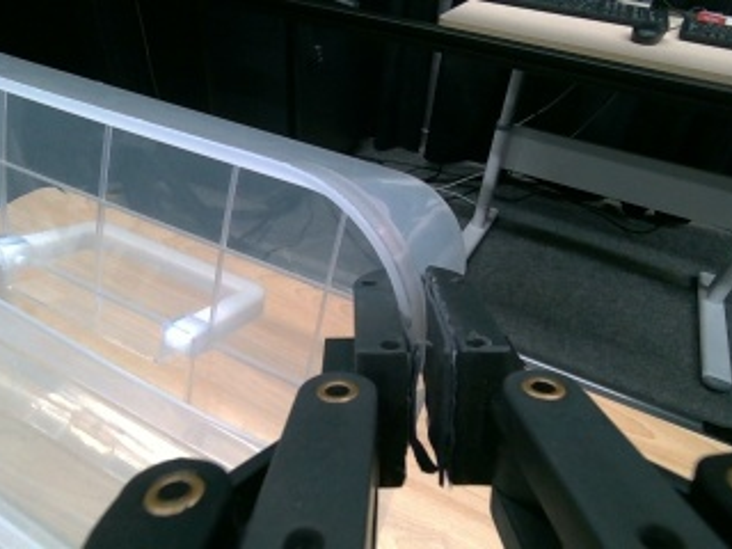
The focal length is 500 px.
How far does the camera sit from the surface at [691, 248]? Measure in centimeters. 177.0
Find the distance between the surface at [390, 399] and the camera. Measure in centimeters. 7.8
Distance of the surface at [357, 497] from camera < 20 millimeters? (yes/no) No.
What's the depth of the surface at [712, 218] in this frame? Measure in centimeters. 143.2
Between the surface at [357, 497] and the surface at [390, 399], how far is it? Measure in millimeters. 27
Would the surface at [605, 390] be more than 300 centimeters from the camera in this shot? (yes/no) No.
